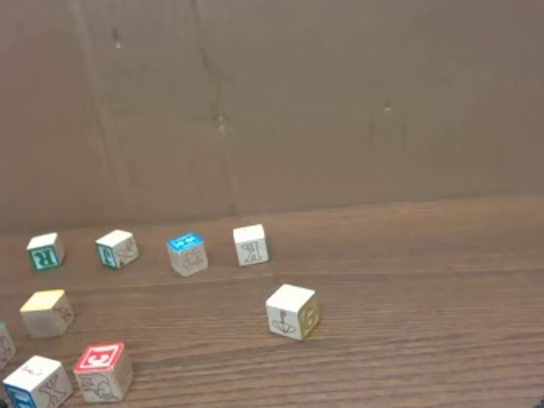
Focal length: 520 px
[request] The red-faced cube located at <104, 367> width, in mm? Return JSON.
[reply] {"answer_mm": 38}
[request] Camera-to-red-faced cube located at <104, 367> range, in mm? Return JSON.
[reply] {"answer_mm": 366}
